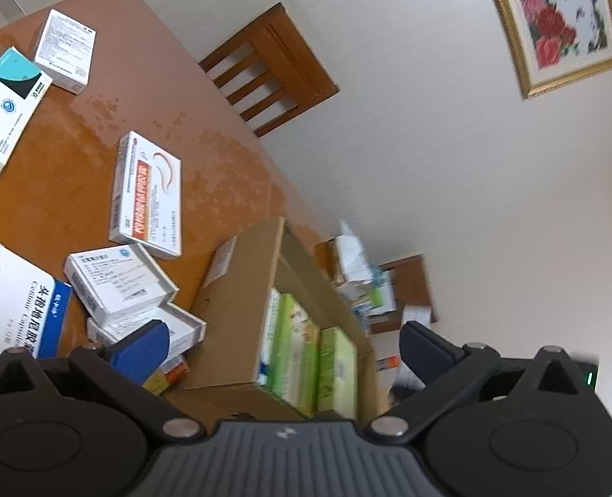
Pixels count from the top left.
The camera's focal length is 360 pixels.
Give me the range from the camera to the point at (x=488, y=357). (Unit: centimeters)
8.7

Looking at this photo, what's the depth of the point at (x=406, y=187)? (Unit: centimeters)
151.5

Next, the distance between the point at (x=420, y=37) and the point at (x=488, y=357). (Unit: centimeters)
126.1

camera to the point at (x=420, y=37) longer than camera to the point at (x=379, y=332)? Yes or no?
No.

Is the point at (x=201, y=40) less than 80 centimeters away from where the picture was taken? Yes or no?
No.

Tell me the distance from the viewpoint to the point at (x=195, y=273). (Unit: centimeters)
40.4

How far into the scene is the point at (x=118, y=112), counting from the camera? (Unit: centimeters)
35.7

